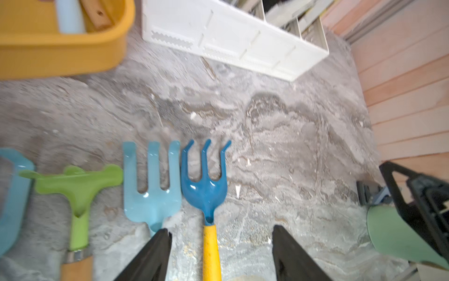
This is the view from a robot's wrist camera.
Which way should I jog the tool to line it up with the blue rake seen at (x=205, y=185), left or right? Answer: Left, as far as I can tell.
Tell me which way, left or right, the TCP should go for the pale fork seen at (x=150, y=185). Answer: Left, no doubt.
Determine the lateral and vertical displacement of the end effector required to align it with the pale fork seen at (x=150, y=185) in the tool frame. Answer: To center the pale fork seen at (x=150, y=185) on the tool axis, the gripper moves 8.6 cm to the left and 4.2 cm down.
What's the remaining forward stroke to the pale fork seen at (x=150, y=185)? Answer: Approximately 8.8 cm.
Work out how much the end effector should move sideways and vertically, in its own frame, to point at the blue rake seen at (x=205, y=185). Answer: It's 2.1 cm to the left and 6.0 cm down.
